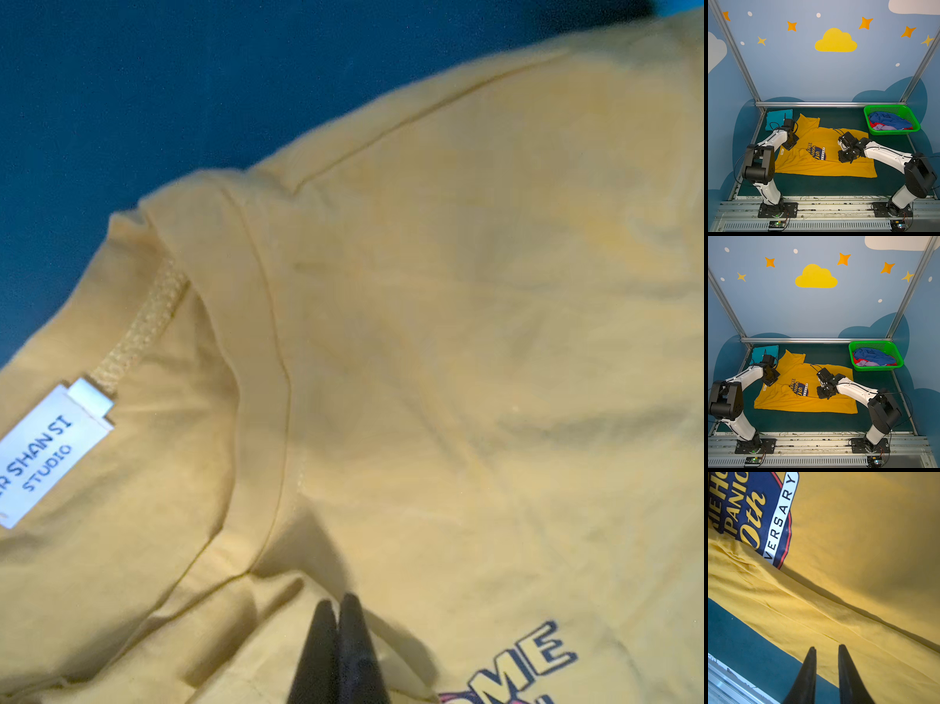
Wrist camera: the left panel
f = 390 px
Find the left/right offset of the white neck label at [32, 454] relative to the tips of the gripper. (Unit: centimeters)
Left 8.2 cm

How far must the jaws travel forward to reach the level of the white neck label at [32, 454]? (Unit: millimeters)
26 mm

